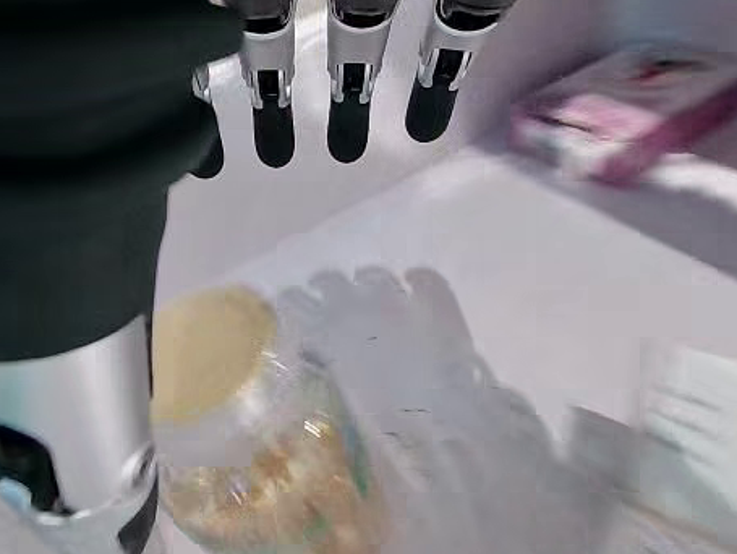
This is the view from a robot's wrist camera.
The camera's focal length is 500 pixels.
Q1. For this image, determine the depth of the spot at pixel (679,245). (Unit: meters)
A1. 0.229 m

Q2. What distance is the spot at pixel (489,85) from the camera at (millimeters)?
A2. 300 mm

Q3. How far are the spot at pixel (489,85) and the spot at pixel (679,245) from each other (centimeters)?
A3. 13.8 cm

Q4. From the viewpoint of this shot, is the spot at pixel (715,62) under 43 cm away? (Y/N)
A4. Y

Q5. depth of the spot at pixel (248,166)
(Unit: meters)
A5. 0.254 m

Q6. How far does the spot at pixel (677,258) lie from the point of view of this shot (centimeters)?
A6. 22.4 cm

